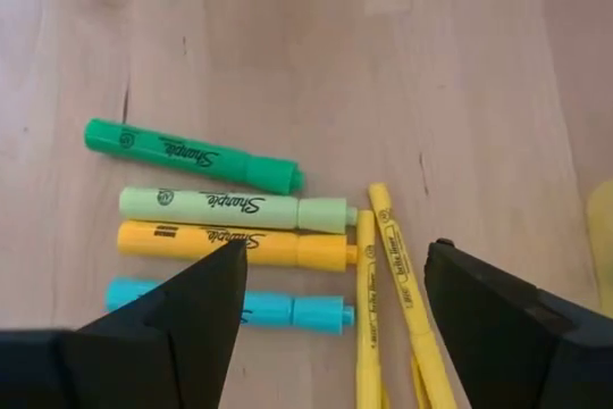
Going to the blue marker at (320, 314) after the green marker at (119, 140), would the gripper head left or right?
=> right
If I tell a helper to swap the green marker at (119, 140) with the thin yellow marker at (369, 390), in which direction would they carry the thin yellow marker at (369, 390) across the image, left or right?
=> left
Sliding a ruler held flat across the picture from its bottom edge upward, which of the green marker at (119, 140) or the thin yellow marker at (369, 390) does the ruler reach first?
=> the thin yellow marker
